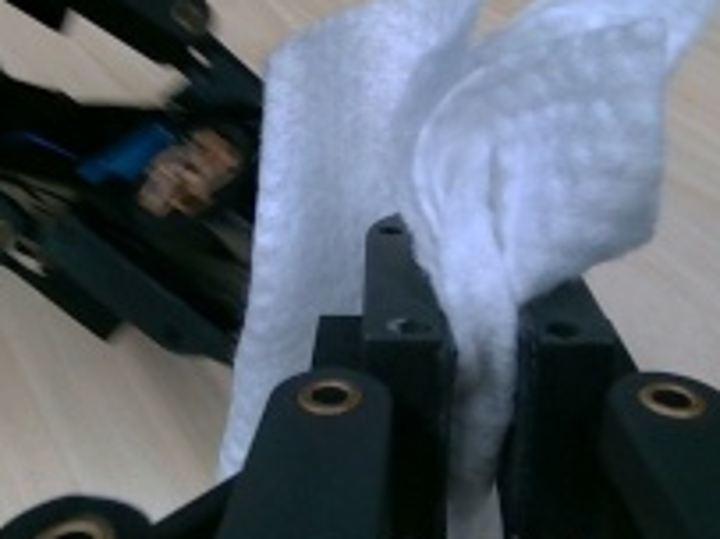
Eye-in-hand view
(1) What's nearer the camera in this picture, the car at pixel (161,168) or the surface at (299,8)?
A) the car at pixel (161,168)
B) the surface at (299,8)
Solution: A)
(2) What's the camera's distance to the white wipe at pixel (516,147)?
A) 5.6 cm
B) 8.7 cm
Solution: B)
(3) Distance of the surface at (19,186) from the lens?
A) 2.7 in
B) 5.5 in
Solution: B)
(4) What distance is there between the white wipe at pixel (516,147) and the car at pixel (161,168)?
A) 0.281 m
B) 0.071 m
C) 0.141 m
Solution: B)
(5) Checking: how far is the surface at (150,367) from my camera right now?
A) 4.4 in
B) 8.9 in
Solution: B)
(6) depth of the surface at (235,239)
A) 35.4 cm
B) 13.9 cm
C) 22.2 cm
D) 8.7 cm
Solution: B)
